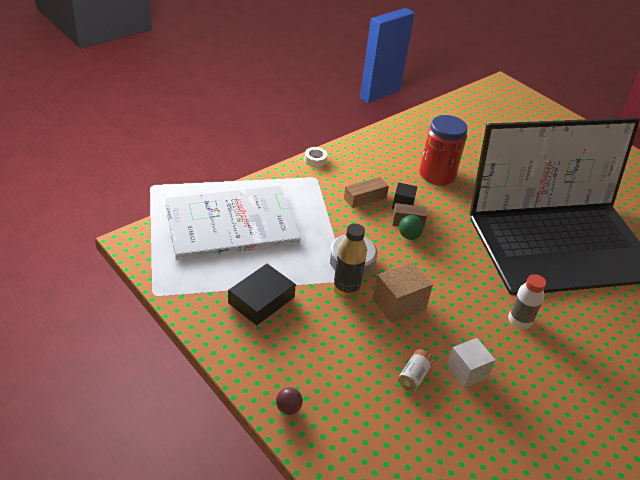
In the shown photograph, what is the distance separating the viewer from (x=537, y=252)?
4.344 feet

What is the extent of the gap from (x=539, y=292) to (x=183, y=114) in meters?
2.04

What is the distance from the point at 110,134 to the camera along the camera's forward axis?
8.902 ft

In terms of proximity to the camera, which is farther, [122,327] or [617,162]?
[122,327]

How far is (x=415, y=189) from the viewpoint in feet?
4.56

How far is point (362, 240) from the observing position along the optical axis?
1143 millimetres

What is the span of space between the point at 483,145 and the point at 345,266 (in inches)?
14.85

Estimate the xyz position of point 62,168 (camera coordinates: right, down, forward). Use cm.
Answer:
(-93.6, -26.0, 253.6)

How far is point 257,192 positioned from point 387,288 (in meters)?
0.37

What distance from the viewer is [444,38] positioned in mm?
3563

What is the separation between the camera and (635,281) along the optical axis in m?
1.29

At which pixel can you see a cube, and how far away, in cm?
(470, 362), 107.2 cm

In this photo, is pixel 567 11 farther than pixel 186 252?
Yes

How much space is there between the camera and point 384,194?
141.5 centimetres

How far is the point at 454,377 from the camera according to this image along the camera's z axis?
1108 millimetres

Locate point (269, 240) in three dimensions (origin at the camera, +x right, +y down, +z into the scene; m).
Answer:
(-0.093, 0.001, 1.281)

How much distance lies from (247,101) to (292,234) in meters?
1.79

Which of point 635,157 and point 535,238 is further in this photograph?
point 635,157
